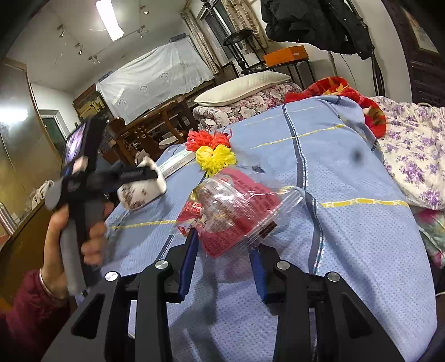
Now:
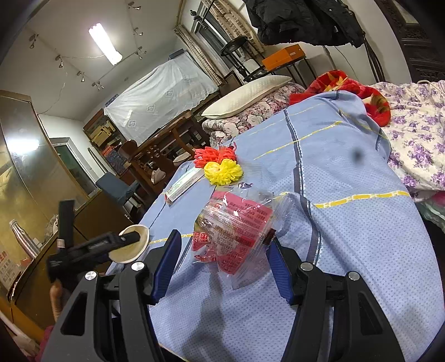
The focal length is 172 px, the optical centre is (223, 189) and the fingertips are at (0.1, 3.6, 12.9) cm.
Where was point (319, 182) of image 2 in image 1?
[322, 180]
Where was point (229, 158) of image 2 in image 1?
[223, 144]
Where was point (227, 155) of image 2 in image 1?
[221, 141]
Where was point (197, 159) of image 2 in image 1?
[189, 142]
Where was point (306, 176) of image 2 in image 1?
[310, 172]
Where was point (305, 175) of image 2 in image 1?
[309, 171]
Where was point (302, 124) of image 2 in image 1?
[302, 122]
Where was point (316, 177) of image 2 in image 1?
[320, 175]
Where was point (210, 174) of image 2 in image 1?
[202, 159]
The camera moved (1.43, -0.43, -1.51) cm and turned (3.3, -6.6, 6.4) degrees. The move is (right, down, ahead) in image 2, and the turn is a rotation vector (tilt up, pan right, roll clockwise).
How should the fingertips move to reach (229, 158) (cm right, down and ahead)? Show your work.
In image 1: (223, 144)
Lens distortion: small
Without the rotation = (223, 144) rotated by (-3.3, 6.6, -6.4) degrees = (238, 153)
Disparity in x = 238 - 229 = 9 px, too small to triangulate
Estimated depth ~ 28.4 cm
Right of the camera ~ 0.9 cm
Down from the camera ~ -5.3 cm
Offset = (right, down, depth) - fingertips = (0.9, -5.3, 28.4) - (0.1, 3.6, 12.9) = (0.8, -8.9, 15.5) cm
Between the fingers? no
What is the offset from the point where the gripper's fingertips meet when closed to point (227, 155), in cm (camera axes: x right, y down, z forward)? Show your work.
In image 1: (221, 141)
Lens distortion: small
Without the rotation = (221, 141) rotated by (-3.3, 6.6, -6.4) degrees = (236, 151)
Disparity in x = 236 - 227 = 9 px, too small to triangulate
Estimated depth ~ 28.5 cm
Right of the camera ~ 0.7 cm
Down from the camera ~ -5.8 cm
Offset = (right, down, depth) - fingertips = (0.7, -5.8, 28.5) - (0.1, 3.6, 12.9) = (0.6, -9.4, 15.6) cm
Between the fingers? no
